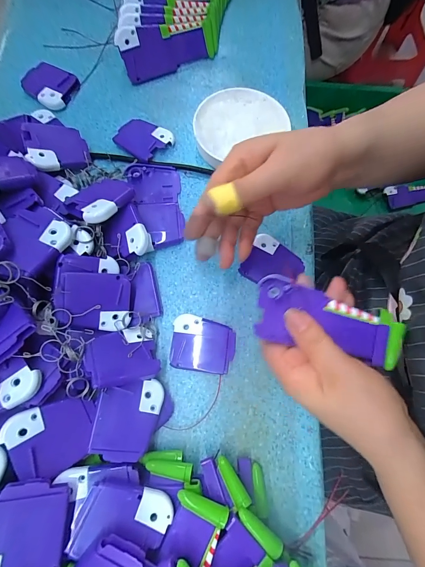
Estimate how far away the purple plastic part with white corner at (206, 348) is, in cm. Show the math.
Endpoints: (171, 340), (235, 349)
Physical span ≈ 6.3 cm
Span in pixels = √((235 − 171)² + (349 − 340)²) = 65 px
Focal length ≈ 280 px
Depth = focal length × physical span / span in pixels = 280 × 6.3 / 65 = 27.1 cm
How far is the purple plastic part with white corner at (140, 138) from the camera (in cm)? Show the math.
Endpoints: (131, 119), (172, 146)
Physical span ≈ 5.7 cm
Span in pixels = √((172 − 131)² + (146 − 119)²) = 49 px
Depth = focal length × physical span / span in pixels = 280 × 5.7 / 49 = 32.6 cm
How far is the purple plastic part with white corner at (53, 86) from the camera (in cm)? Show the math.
Endpoints: (28, 70), (70, 100)
Physical span ≈ 6.4 cm
Span in pixels = √((70 − 28)² + (100 − 70)²) = 52 px
Depth = focal length × physical span / span in pixels = 280 × 6.4 / 52 = 34.5 cm
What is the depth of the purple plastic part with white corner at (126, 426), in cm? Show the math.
Endpoints: (131, 383), (131, 463)
Physical span ≈ 6.5 cm
Span in pixels = 463 − 383 = 80 px
Depth = focal length × physical span / span in pixels = 280 × 6.5 / 80 = 22.8 cm
